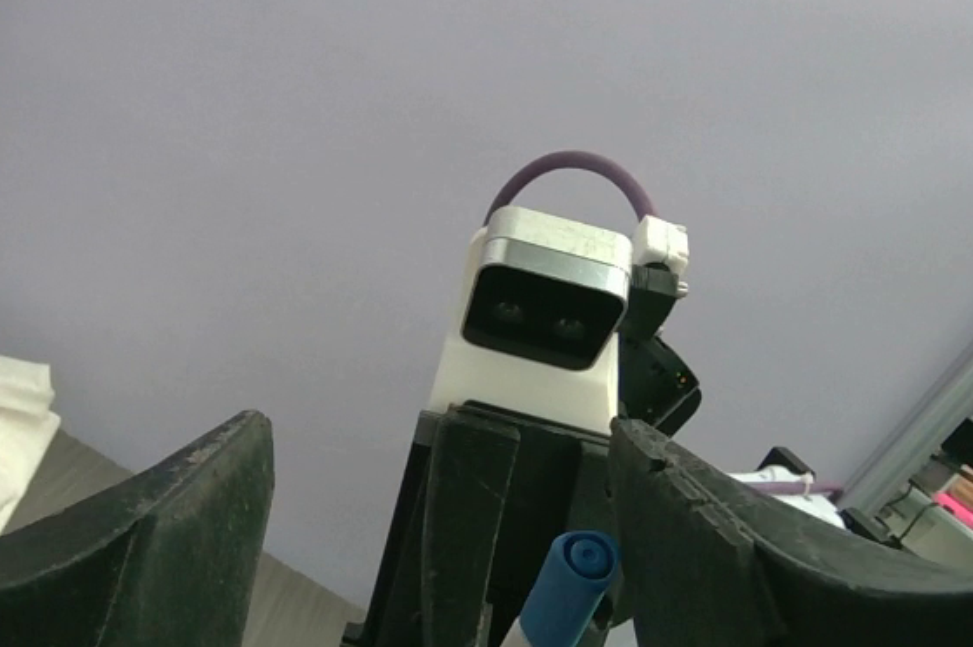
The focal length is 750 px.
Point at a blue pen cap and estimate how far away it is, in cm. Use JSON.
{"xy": [582, 560], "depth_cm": 14.2}
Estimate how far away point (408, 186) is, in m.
0.730
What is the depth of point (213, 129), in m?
0.731
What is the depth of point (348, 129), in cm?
72.0
